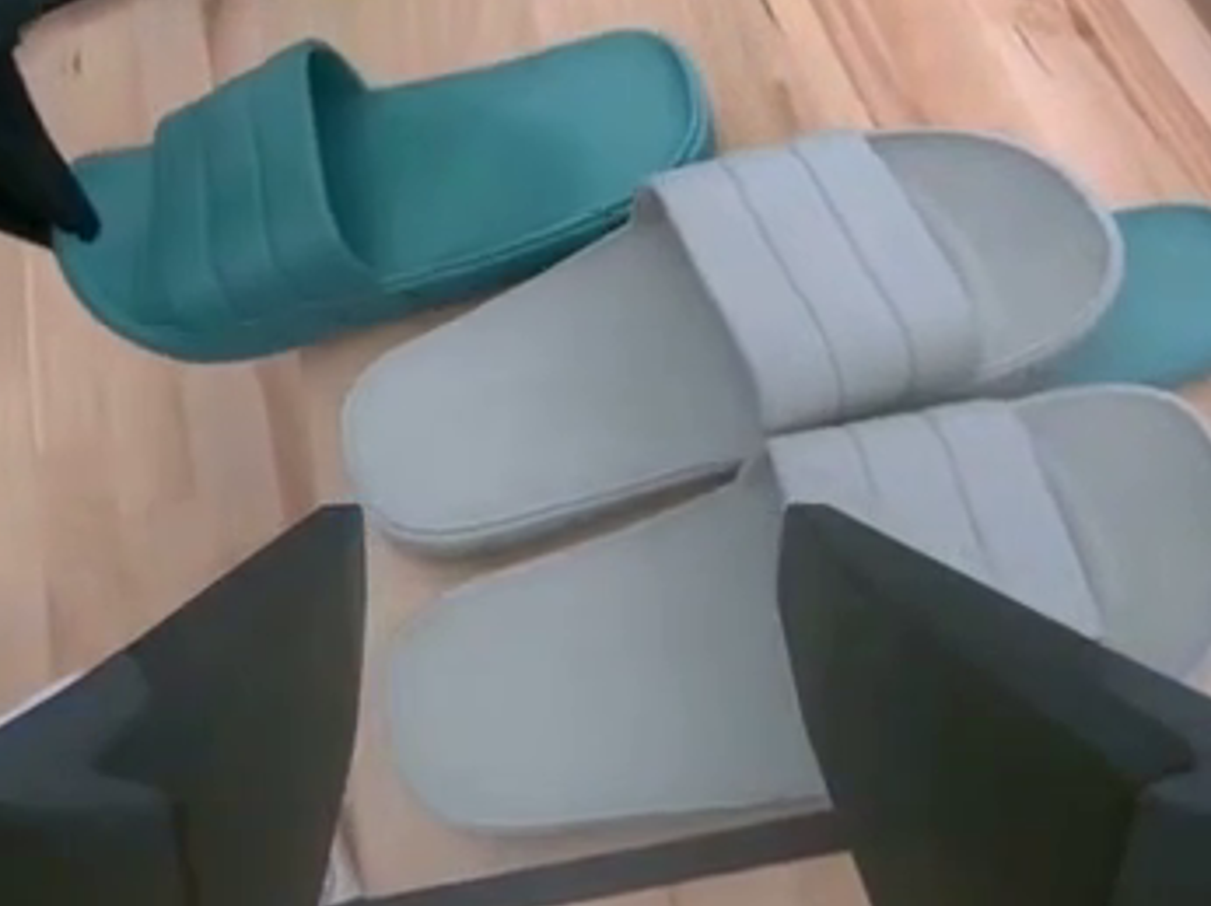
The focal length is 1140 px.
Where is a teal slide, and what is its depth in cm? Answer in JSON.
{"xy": [337, 201], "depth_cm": 42.9}
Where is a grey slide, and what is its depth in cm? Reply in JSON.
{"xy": [845, 274], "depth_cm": 33.6}
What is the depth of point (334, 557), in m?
0.091
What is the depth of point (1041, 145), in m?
0.556
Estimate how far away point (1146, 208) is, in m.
0.504
